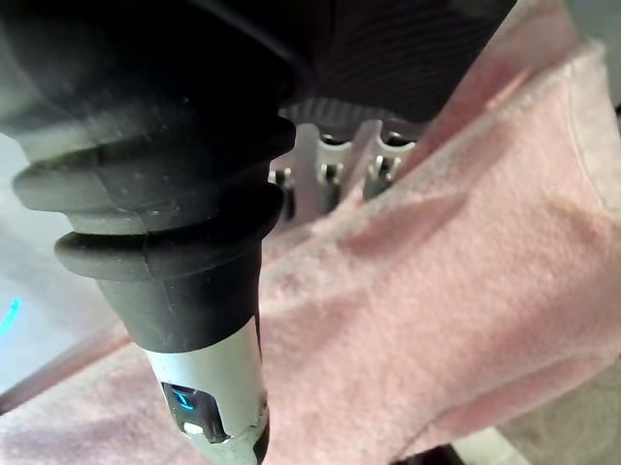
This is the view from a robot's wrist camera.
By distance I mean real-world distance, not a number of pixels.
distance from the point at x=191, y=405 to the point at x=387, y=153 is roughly 0.12 m
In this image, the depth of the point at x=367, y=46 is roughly 0.06 m.
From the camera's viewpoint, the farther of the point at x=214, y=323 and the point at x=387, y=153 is the point at x=387, y=153.
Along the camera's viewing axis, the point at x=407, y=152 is 0.13 m out.
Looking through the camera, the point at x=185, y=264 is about 0.06 m away.
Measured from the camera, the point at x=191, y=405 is 0.07 m away.
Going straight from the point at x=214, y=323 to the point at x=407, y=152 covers 0.11 m.
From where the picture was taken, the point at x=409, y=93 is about 0.08 m away.
